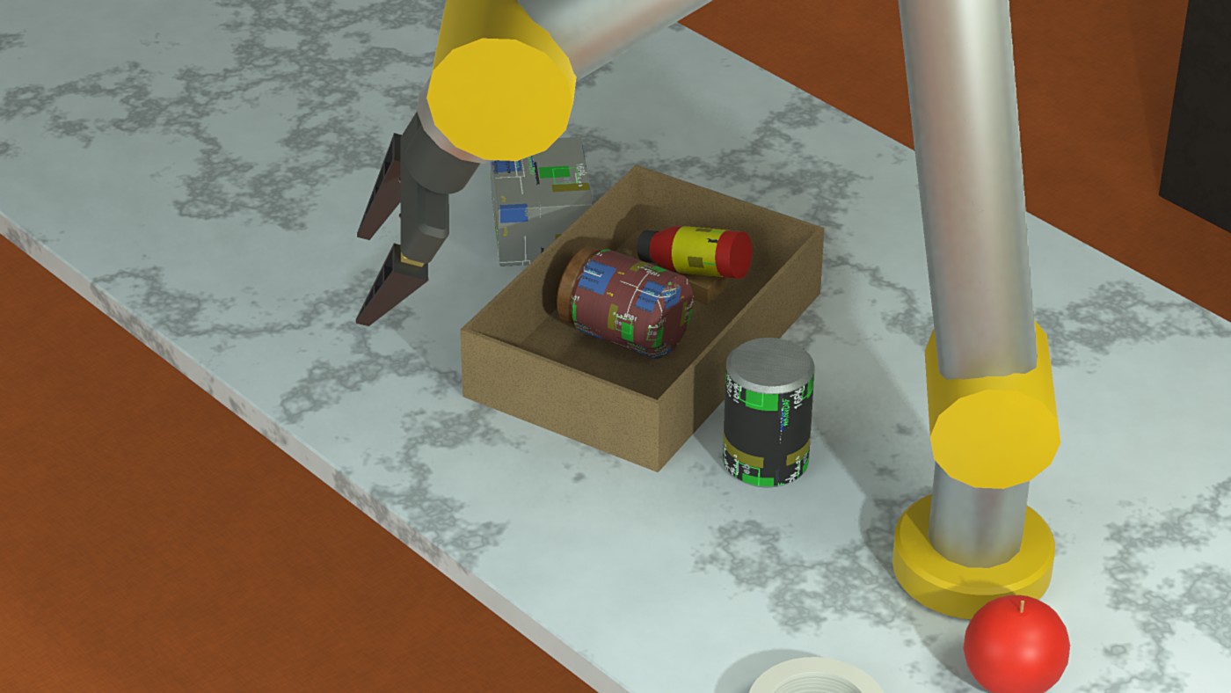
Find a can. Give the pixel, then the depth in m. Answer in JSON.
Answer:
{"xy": [768, 412], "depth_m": 2.225}

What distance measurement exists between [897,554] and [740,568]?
0.129m

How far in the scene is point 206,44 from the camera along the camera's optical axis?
9.340ft

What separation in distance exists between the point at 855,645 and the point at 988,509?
0.495ft

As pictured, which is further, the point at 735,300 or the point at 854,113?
the point at 854,113

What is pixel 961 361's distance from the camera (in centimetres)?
203.1

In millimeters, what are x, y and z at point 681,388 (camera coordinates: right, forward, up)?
(56, 2280, -35)

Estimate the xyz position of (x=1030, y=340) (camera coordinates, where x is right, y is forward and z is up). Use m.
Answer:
(0.314, 2.034, 0.004)

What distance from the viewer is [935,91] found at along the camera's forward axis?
1885 mm

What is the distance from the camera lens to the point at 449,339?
2.442m

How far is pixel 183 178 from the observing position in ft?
8.683

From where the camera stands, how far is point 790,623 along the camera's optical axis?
7.054ft

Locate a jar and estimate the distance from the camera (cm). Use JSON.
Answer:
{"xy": [625, 301], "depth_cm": 237.6}

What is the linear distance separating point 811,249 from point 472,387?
13.28 inches

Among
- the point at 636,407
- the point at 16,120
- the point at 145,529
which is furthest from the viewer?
the point at 145,529

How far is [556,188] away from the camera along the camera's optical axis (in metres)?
2.519

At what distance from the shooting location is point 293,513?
3.329m

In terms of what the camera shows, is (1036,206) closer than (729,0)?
Yes

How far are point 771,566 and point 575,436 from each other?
0.229 metres
